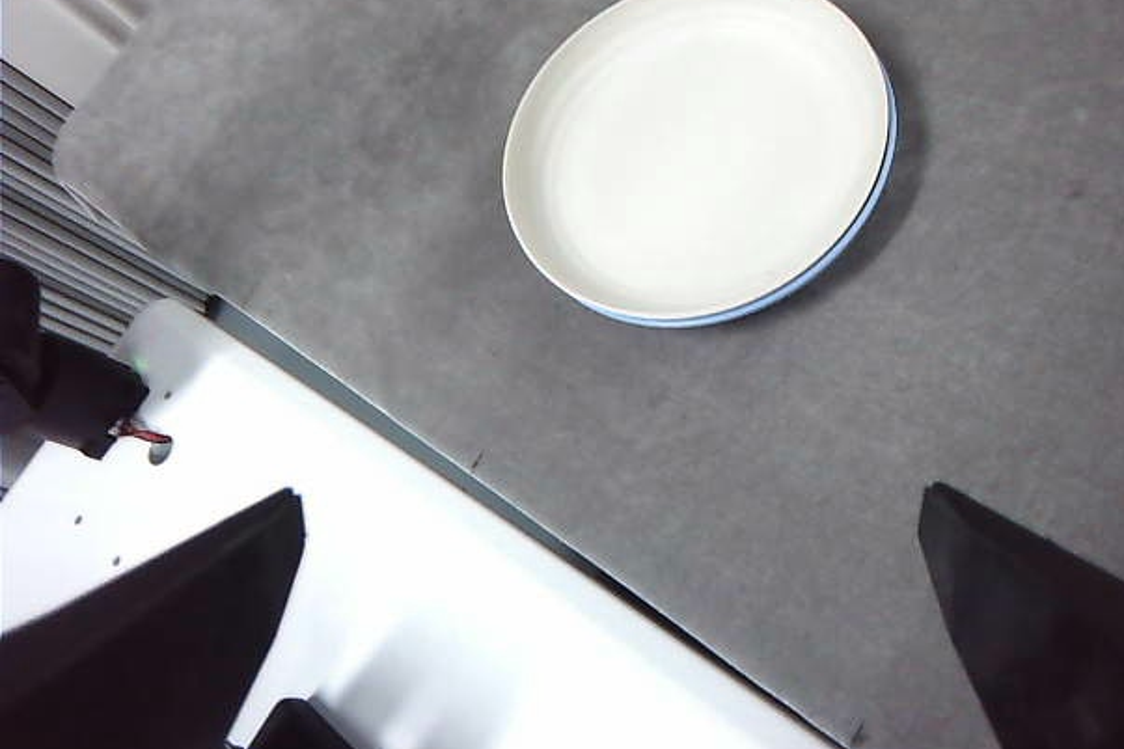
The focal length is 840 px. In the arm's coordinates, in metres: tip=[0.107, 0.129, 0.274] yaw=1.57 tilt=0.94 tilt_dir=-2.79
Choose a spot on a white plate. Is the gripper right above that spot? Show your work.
White plate: pixel (701, 142)
Going straight down, the gripper lands at: (890, 672)
Error right in the image ≈ -0.056 m
Error up in the image ≈ 0.264 m
Image right, in the arm's axes = (cos(yaw), sin(yaw)) = (cos(1.57), sin(1.57)) = (0.001, 1.000)
Image up, in the arm's axes = (-sin(yaw), cos(yaw)) = (-1.000, 0.001)
Move = error right × image right + error up × image up = -0.056 × (0.001, 1.000) + 0.264 × (-1.000, 0.001) = (-0.264, -0.056) m
Goal = tip + move = (0.107, 0.129) + (-0.264, -0.056) = (-0.157, 0.073) m
Distance to move = √((-0.264)² + (-0.056)²) = 0.270 m
Lined up (within 0.02 m)? 0.270 ≥ 0.02, so no
